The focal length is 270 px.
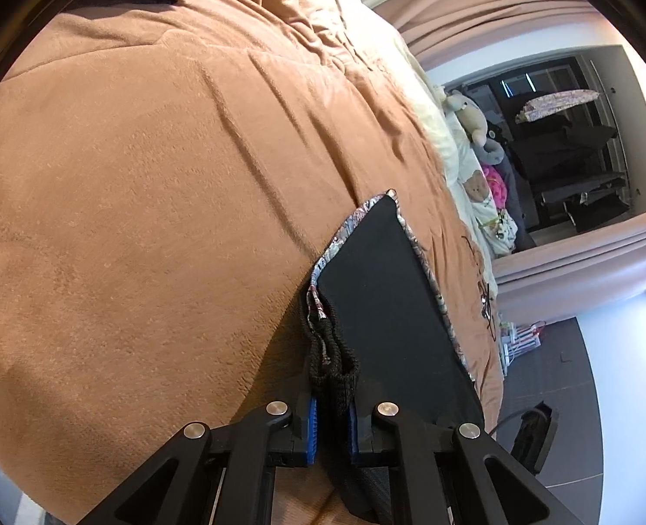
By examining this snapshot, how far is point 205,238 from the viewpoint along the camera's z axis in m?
0.133

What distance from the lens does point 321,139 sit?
0.274 m

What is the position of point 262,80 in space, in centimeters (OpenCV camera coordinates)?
(-6.0, -18.2, 21.8)

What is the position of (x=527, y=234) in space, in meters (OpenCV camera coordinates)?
(1.558, -0.255, 1.623)

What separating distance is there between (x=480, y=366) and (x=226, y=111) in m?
0.760

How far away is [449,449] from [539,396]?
6.503ft

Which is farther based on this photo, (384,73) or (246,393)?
(384,73)

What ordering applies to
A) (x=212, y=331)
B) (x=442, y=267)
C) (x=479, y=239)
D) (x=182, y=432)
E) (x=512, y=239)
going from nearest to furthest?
1. (x=182, y=432)
2. (x=212, y=331)
3. (x=442, y=267)
4. (x=479, y=239)
5. (x=512, y=239)

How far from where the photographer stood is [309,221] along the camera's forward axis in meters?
0.209

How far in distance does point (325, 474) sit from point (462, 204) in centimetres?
119.7

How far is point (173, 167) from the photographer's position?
127 millimetres

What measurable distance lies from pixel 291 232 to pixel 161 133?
11.2 cm

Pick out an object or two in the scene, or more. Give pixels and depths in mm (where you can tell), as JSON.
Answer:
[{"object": "pants", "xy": [392, 298]}, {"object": "tan blanket", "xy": [152, 202], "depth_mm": 113}]

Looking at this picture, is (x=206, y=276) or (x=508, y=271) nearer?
(x=206, y=276)

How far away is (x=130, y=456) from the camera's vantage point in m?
0.066

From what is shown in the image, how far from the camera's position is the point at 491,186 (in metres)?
1.471

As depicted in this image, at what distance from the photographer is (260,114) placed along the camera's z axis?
20.1 cm

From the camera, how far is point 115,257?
0.092 metres
